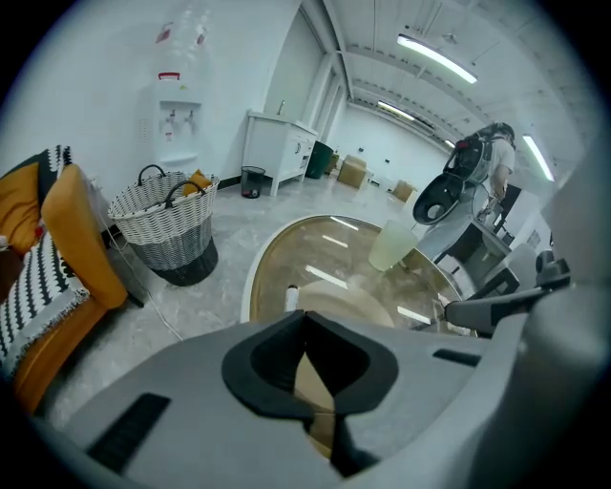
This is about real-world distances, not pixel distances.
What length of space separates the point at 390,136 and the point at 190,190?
6317 mm

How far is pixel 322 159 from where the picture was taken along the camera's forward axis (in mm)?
2363

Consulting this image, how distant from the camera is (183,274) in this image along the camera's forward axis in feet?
1.68

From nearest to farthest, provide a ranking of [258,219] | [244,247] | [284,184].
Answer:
1. [244,247]
2. [258,219]
3. [284,184]

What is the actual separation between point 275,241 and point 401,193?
581.4 cm

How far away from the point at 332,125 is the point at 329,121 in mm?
186

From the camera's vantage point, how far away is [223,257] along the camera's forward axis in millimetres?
743

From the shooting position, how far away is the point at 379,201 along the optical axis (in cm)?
306.4

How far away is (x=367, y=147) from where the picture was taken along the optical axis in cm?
466.3

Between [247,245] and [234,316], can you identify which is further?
[247,245]

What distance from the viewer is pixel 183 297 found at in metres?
0.50

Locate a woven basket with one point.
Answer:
(164, 228)

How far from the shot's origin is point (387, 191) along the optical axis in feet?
16.08

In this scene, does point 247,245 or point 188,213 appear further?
point 247,245

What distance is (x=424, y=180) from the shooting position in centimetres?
431.3

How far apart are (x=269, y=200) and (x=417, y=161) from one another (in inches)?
231.82

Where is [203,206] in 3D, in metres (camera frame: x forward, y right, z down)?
(0.462, -0.368, -0.131)

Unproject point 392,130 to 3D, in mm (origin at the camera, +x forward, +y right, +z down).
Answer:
(3980, 3223, -4073)
